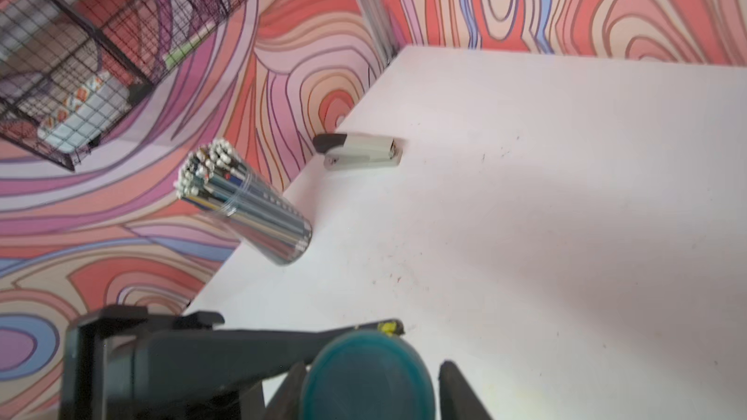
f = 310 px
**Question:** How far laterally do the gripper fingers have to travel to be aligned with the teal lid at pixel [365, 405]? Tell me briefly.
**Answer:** Roughly 3 millimetres left for the teal lid at pixel [365, 405].

